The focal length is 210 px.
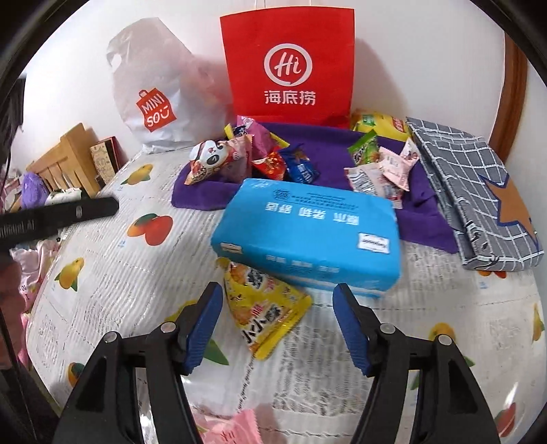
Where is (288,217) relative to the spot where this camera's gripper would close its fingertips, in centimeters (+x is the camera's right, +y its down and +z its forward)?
(0.8, -4.8, 4.2)

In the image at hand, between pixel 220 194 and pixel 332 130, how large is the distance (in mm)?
239

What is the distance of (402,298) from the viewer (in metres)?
0.175

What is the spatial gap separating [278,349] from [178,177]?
0.838 feet

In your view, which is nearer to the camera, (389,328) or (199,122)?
(389,328)

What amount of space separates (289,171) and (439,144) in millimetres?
330

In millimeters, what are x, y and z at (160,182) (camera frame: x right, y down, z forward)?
(-209, -90, 328)

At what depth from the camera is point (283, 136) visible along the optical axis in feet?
1.218

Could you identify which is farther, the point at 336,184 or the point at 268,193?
the point at 336,184

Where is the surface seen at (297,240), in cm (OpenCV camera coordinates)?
(1.5, 0.6, 15.9)

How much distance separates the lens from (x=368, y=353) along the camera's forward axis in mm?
64

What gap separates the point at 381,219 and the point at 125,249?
308mm

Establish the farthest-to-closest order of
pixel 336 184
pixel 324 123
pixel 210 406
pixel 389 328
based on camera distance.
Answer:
pixel 324 123 > pixel 336 184 > pixel 210 406 > pixel 389 328

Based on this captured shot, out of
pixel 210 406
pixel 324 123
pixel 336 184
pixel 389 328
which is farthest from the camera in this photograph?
pixel 324 123

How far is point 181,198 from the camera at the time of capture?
0.881 ft

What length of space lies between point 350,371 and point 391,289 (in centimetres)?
9.1

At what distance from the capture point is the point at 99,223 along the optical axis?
0.276 metres

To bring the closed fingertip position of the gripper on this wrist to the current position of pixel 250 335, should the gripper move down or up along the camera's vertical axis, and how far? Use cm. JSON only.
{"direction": "down", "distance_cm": 4.4}

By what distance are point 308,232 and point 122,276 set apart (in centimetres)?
23.1

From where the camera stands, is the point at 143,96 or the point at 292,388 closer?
the point at 292,388

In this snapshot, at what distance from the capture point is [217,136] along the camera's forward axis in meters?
0.407

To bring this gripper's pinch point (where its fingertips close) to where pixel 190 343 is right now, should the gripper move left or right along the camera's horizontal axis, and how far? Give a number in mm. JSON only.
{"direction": "left", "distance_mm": 34}

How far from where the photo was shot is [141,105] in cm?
31.7

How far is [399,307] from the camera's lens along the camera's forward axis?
0.170 m

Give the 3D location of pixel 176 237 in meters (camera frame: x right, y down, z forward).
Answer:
(-0.127, 0.007, 0.243)

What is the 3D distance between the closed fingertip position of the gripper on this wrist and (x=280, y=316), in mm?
44

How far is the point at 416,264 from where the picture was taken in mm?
198
